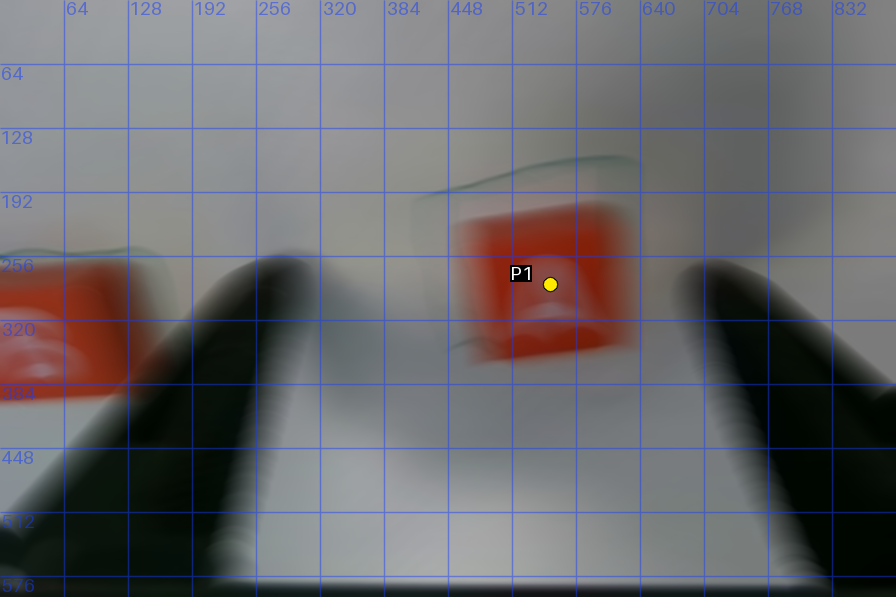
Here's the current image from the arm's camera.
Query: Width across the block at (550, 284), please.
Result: 2.9 centimeters
